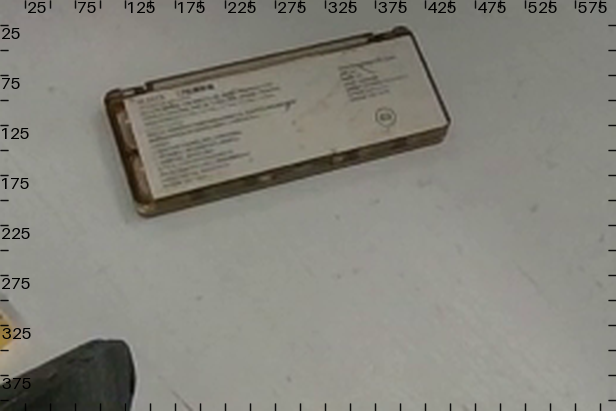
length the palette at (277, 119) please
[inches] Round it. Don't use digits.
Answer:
Five inches.
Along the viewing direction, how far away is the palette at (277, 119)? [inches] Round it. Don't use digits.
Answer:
Fourteen inches.
